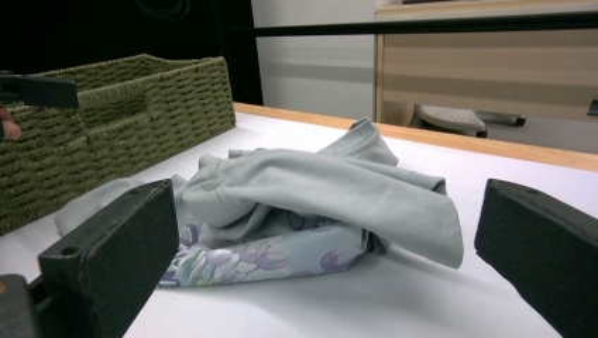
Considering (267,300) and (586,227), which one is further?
(267,300)

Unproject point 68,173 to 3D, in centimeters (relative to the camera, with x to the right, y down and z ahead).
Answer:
(-27.3, 0.6, 36.1)

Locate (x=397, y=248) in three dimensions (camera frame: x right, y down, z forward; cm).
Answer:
(8.3, 6.7, 25.6)

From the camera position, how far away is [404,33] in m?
1.031

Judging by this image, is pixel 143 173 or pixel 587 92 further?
pixel 587 92

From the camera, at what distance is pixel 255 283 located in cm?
23.6

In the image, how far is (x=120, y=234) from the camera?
66 millimetres

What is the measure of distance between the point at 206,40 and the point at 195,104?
1291 mm

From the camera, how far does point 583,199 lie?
11.43 inches

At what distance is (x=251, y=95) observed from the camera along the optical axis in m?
1.743

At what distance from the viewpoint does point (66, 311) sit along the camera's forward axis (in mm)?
57

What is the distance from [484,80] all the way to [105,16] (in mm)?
1621

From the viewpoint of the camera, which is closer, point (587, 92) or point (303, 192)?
point (303, 192)

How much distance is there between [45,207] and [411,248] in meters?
0.395

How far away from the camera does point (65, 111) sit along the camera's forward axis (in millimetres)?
346

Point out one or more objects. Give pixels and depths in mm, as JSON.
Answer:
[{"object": "folded hem", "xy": [447, 235], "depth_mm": 189}]

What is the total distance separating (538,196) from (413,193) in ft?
0.414

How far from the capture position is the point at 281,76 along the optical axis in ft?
5.634
